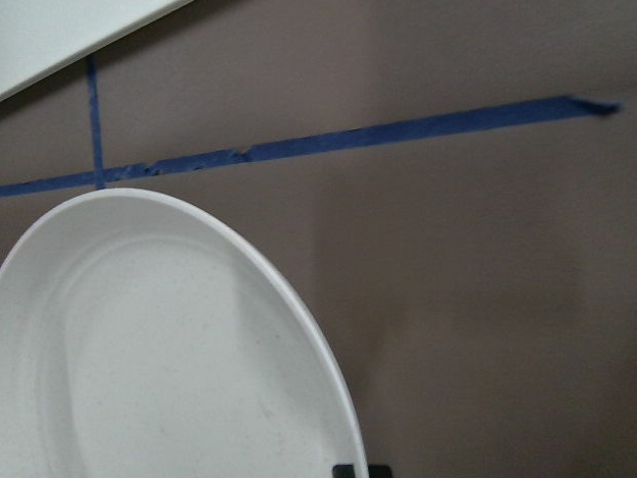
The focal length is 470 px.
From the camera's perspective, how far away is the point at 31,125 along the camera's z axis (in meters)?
0.382

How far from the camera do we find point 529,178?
208mm

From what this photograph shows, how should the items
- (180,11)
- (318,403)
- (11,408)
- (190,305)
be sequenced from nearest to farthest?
1. (318,403)
2. (190,305)
3. (11,408)
4. (180,11)

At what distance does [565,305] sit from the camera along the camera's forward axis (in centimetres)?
20.5

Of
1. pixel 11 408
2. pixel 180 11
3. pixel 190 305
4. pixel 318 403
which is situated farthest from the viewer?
pixel 180 11

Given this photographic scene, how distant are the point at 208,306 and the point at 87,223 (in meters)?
0.061

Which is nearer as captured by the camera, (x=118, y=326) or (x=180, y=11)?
(x=118, y=326)

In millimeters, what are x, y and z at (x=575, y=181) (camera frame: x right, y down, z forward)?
(109, -24, 200)

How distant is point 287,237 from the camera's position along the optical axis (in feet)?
0.887

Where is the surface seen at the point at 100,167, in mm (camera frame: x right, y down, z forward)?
(-159, -52, 344)

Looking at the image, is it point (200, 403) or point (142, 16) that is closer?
point (200, 403)

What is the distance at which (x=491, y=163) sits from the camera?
215 mm

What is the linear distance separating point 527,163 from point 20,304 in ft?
0.783

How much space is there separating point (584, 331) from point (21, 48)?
425 mm

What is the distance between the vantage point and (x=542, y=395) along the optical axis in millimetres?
211

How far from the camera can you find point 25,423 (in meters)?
0.230

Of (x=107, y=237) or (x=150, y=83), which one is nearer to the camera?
(x=107, y=237)

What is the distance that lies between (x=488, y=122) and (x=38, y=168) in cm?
34.7

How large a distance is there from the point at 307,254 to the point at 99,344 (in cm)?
11.3

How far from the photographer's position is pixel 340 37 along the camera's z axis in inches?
9.75

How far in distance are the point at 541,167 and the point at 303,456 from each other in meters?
0.155

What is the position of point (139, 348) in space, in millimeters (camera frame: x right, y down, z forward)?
(-77, 47, 202)

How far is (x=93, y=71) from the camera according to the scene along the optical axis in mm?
341
